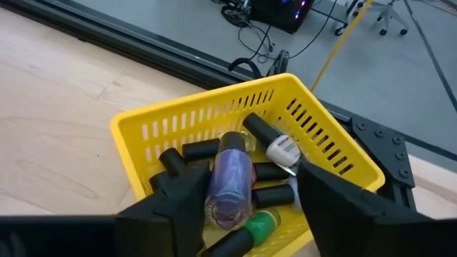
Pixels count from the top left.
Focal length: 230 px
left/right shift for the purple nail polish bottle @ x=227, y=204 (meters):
0.011 left
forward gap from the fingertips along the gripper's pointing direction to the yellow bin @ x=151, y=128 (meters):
0.049
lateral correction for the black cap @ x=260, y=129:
right
